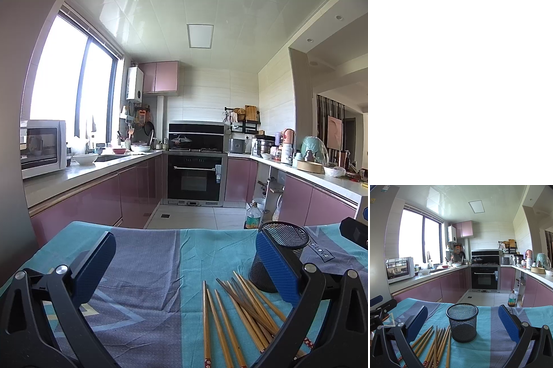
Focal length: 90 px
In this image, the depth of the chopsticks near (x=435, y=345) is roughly 0.6 feet.
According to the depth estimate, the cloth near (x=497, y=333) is 0.7 feet from the camera.
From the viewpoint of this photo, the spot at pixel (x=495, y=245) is 8.2 feet away.
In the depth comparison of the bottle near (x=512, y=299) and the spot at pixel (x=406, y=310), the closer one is the spot at pixel (x=406, y=310).
